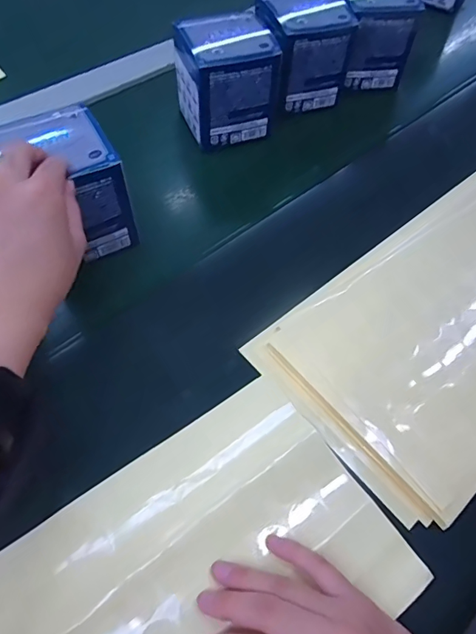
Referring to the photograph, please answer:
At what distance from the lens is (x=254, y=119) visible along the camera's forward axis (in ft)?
1.511

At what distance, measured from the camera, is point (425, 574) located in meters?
0.275

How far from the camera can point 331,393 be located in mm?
324

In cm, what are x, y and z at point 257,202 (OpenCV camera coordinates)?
(2.5, -14.7, 58.4)

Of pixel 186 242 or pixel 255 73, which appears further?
pixel 186 242

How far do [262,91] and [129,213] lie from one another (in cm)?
18.8

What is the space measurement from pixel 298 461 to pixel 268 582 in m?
0.080

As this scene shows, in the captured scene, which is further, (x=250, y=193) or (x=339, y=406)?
(x=250, y=193)

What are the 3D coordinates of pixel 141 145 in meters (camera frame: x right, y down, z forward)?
(-0.111, -0.199, 0.526)

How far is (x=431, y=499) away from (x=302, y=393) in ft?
0.352

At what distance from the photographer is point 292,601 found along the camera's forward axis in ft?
0.798

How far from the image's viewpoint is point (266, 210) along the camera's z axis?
59.4 cm

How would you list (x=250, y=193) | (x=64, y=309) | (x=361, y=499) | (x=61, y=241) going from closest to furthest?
1. (x=61, y=241)
2. (x=361, y=499)
3. (x=64, y=309)
4. (x=250, y=193)

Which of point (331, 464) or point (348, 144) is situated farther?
point (348, 144)

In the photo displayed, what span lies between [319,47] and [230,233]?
23.6 cm

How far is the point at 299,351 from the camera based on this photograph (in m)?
0.336

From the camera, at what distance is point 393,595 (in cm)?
27.2

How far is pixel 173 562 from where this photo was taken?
0.277m

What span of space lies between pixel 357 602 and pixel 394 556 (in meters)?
0.046

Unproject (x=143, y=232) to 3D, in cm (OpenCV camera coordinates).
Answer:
(-11.8, -10.7, 57.3)

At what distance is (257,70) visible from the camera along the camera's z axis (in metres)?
0.417

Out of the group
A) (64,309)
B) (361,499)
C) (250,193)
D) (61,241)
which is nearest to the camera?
(61,241)

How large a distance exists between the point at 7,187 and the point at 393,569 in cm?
31.7
